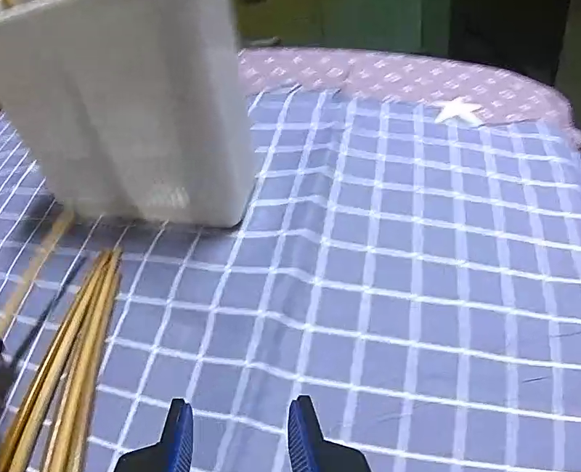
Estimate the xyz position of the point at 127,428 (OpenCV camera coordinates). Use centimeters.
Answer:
(-7.7, 9.0, 18.8)

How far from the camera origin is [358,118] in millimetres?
334

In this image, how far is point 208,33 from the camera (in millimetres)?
184

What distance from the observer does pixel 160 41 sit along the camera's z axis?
0.172 metres

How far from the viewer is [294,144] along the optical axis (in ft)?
1.038

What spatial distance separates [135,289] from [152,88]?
114mm

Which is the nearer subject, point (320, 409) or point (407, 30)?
point (320, 409)

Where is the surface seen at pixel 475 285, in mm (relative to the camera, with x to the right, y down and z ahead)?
(100, 24, 227)

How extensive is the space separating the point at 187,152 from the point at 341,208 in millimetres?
99

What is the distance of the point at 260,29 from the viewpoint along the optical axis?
5.279 feet

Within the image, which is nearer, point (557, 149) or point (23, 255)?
point (23, 255)

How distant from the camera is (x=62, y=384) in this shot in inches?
8.13

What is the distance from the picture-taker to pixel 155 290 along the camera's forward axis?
0.793 feet

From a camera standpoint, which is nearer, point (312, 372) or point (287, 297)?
point (312, 372)

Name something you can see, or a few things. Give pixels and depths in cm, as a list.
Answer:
- held chopstick (24, 279): 25.8 cm
- blue-and-white checked tablecloth (420, 300): 22.3 cm
- holder (123, 104): 20.3 cm

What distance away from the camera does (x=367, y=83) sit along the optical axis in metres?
0.370

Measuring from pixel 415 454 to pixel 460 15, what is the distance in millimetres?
1426

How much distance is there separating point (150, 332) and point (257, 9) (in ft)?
5.269
